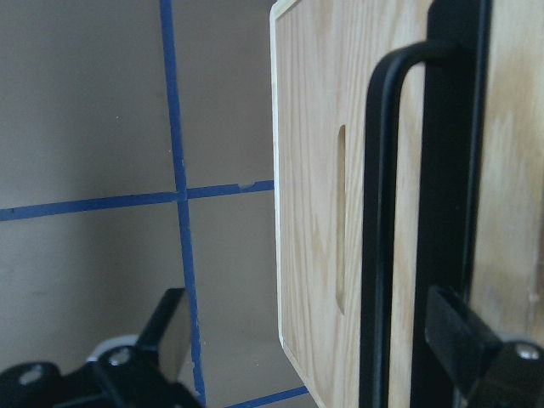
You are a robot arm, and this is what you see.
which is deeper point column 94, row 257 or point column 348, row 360 Farther: point column 94, row 257
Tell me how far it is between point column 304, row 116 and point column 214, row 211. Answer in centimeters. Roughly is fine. approx 14 centimeters
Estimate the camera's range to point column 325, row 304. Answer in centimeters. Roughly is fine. It's roughly 30 centimeters from the lens.
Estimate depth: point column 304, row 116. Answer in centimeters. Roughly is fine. 31 centimeters.
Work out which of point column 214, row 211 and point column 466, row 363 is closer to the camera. point column 466, row 363
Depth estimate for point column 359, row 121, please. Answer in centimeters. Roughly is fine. That's 23 centimeters.
